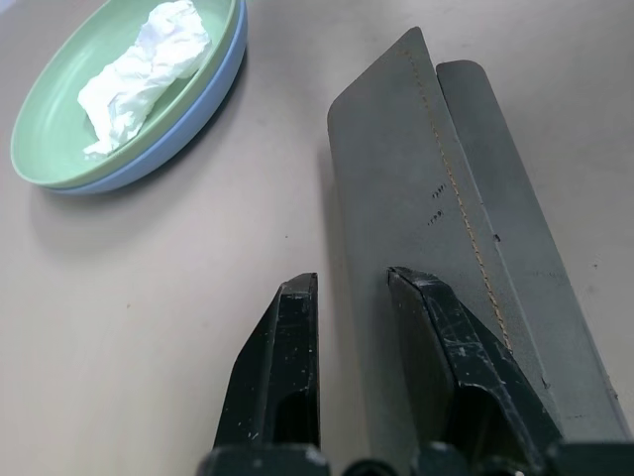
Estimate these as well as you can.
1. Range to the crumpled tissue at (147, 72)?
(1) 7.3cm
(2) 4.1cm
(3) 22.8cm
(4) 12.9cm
3
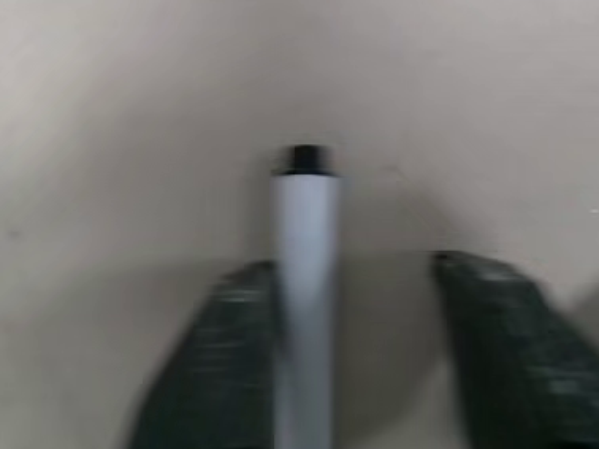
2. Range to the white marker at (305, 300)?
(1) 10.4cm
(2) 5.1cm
1
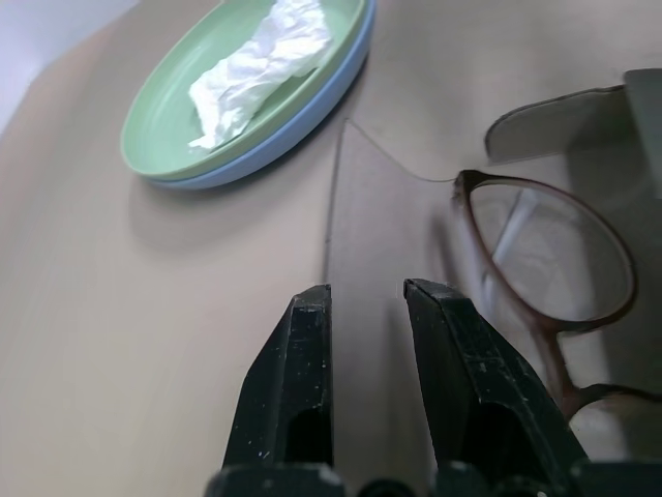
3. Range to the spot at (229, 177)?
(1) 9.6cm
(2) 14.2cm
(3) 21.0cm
3
